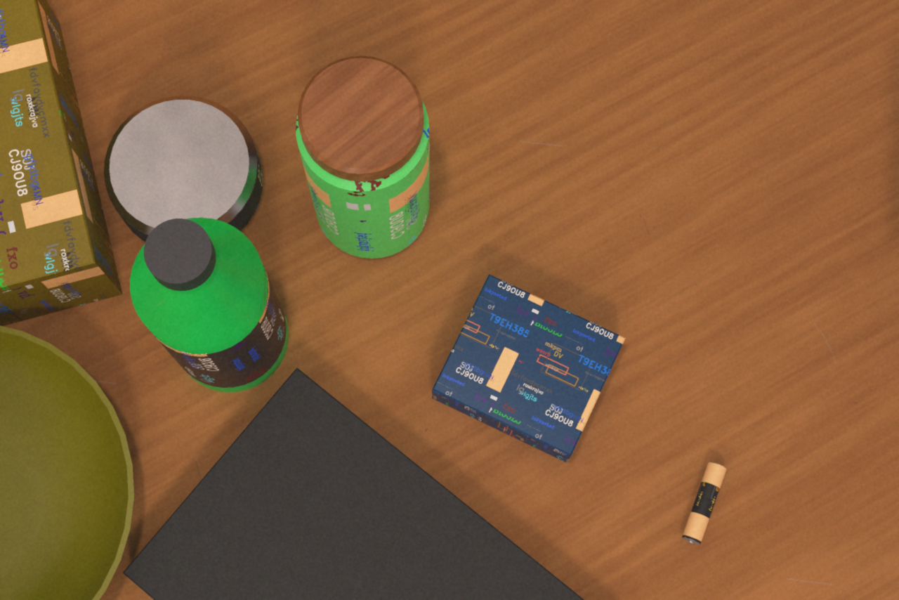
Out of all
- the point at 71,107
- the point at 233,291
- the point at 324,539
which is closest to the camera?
the point at 233,291

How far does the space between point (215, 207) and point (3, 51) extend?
140mm

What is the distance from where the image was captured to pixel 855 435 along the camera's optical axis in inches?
30.33

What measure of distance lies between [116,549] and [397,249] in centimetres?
22.2

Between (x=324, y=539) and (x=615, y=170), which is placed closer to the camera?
(x=324, y=539)

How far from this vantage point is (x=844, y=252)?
796 millimetres

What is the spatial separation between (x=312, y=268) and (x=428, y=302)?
6.8 centimetres

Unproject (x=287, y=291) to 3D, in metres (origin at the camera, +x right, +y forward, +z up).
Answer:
(-0.092, 0.787, 0.005)

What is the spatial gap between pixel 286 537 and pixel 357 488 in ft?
0.147

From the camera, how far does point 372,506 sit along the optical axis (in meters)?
0.733

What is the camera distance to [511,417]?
0.742m

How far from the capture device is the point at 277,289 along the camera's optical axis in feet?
2.582

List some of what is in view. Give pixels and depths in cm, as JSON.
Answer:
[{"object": "can", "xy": [182, 165], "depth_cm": 76.7}, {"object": "battery", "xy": [704, 503], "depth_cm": 75.0}]

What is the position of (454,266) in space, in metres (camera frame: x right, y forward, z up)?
(0.003, 0.791, 0.019)

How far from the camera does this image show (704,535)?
756mm

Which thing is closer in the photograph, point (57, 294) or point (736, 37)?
point (57, 294)

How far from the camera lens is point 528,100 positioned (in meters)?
0.817

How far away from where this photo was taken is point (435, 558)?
0.727 m
